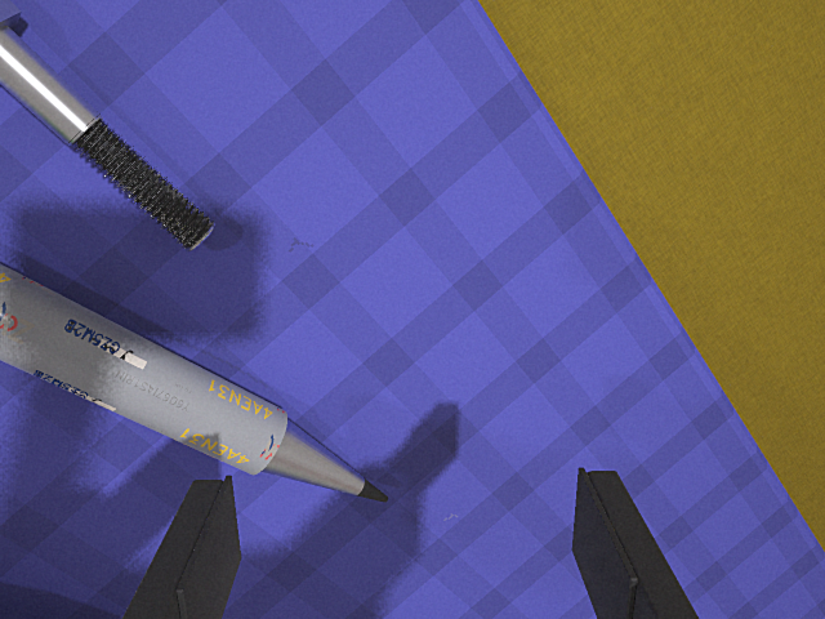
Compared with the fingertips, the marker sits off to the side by 4.7 centimetres left.
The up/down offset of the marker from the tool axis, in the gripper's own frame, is 0.9 centimetres up.
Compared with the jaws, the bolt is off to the left.
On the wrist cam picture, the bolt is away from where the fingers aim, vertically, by 5.6 centimetres up.
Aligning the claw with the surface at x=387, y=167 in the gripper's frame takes 0.3 centimetres left and 4.8 centimetres up.
